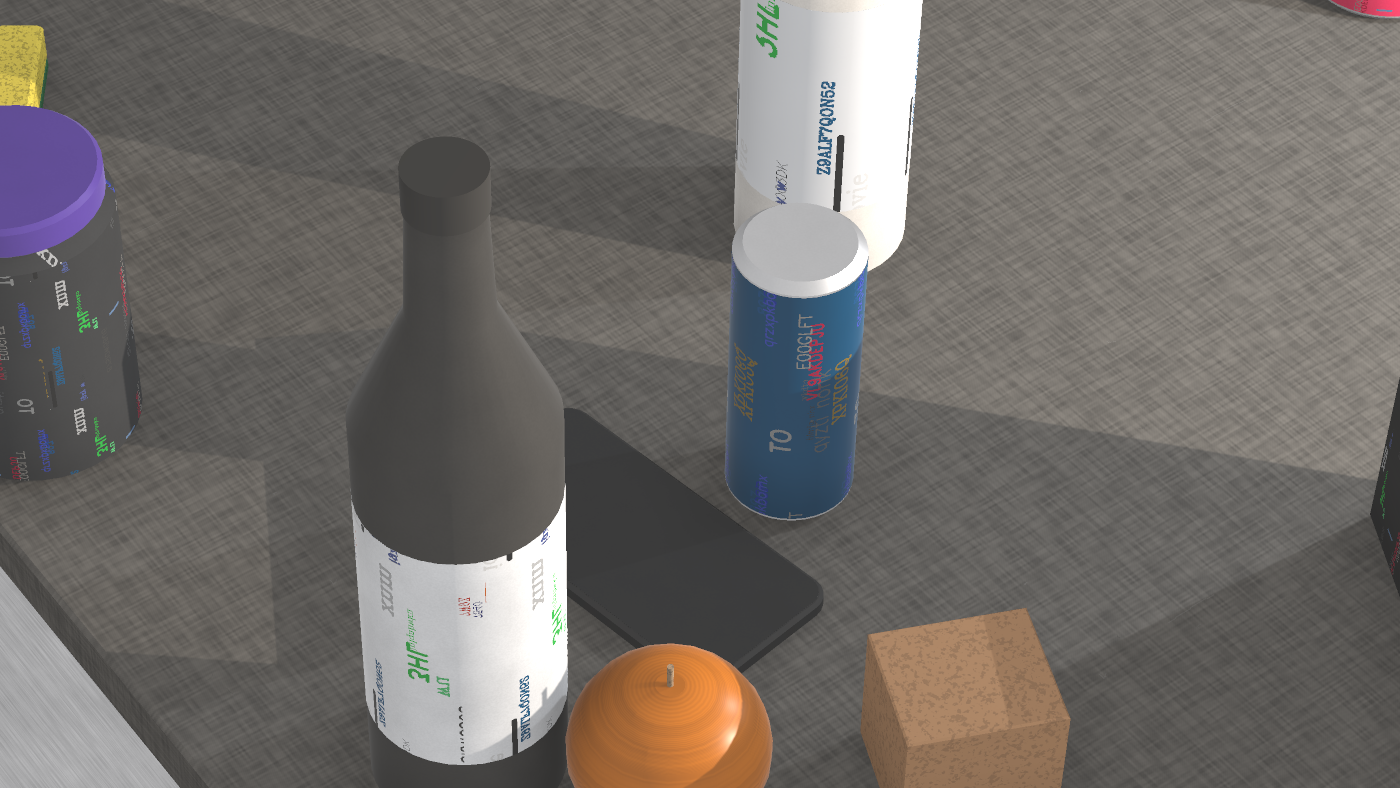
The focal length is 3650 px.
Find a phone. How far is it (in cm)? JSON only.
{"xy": [670, 557], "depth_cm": 146.3}
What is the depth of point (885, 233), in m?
1.587
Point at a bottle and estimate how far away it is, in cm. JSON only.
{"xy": [459, 509], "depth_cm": 124.8}
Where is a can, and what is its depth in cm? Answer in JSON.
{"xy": [794, 359], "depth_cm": 141.9}
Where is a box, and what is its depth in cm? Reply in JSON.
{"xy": [963, 706], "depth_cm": 134.5}
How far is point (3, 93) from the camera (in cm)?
163.2
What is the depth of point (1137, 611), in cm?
145.8
